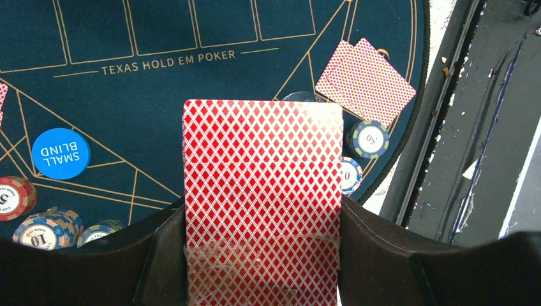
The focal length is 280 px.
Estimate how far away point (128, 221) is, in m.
0.278
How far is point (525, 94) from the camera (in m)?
0.332
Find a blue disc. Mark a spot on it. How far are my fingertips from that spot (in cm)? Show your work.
Where the fingertips would meet: at (267, 190), depth ≈ 14.9 cm
Blue disc: at (60, 153), depth ≈ 26.1 cm
Ahead = object depth − fingertip depth = 26.1 − 14.9 = 11.2 cm
Right of the fingertips ≈ -20.2 cm
Down from the fingertips ≈ -2.1 cm
Total distance = √(ahead² + right² + down²) = √(11.2² + (-20.2)² + (-2.1)²) = 23.2 cm
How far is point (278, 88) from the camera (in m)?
0.292
